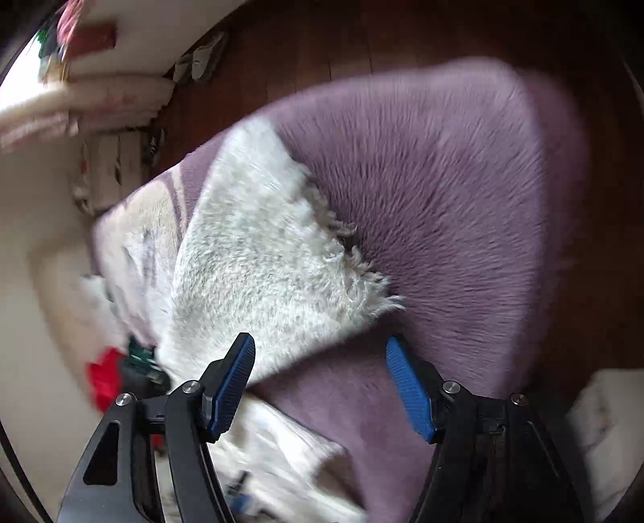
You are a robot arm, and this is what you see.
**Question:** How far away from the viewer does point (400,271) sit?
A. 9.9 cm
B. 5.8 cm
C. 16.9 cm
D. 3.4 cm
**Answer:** C

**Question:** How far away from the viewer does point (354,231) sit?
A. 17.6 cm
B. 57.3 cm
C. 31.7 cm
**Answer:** A

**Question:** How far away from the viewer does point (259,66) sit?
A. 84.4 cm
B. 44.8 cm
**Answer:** A

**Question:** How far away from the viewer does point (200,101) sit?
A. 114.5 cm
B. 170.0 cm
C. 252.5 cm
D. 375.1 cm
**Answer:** A

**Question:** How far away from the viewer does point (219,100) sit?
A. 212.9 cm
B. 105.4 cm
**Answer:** B

